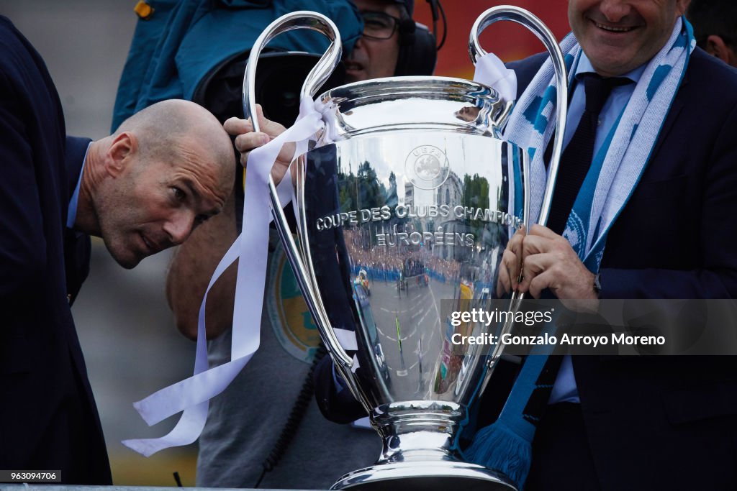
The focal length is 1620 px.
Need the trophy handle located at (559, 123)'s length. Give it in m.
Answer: 0.57 m
